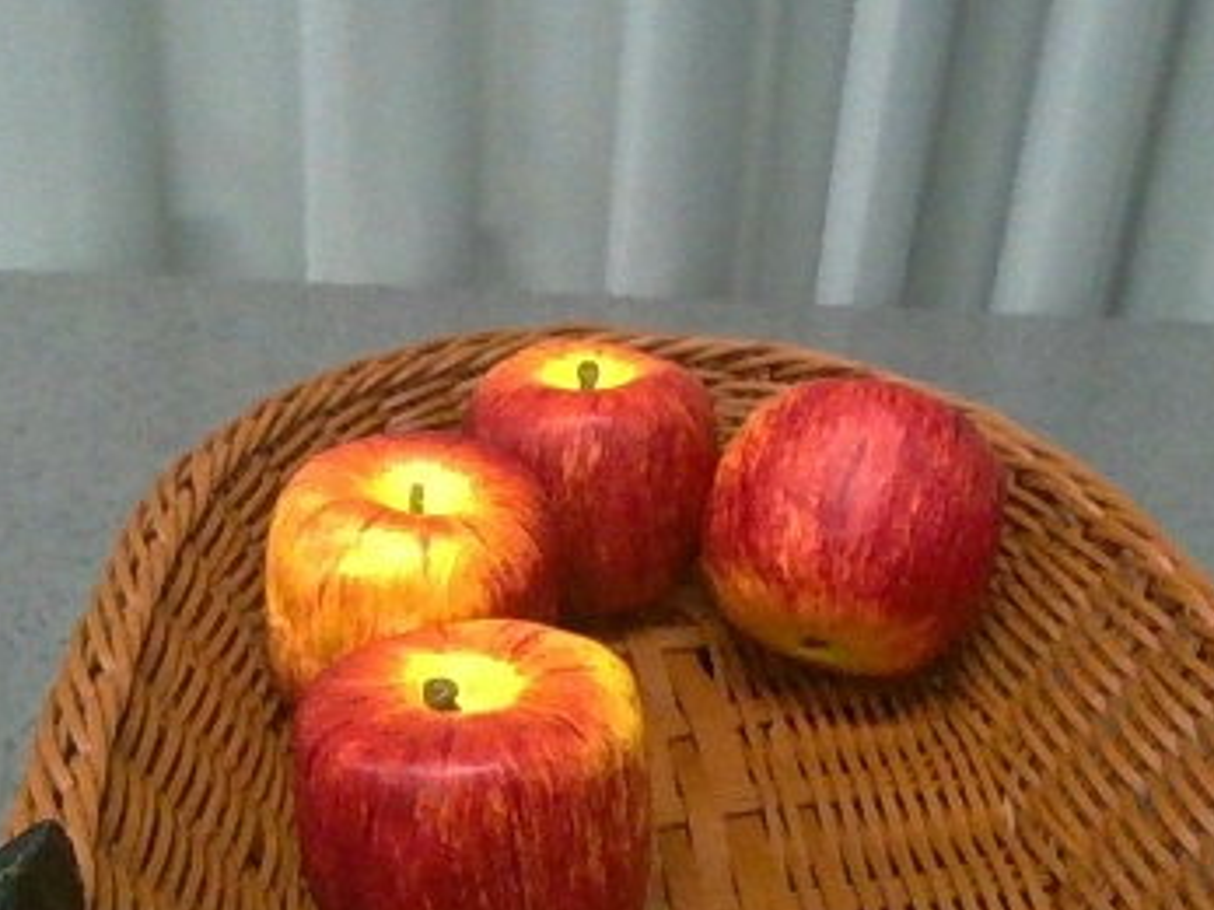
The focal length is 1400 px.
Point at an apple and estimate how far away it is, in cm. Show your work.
Location: (467, 754)
Edge pixels: (297, 832), (649, 800)
Size in the image = sqrt((649 - 297)^2 + (832 - 800)^2) = 353 px
Physical size: about 6.3 cm
Depth = focal length * physical size / size in the image = 1400 * 6.3 / 353 = 25.0 cm
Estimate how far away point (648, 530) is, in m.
0.350
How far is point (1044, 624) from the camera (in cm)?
33.7
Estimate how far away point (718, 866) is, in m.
0.303
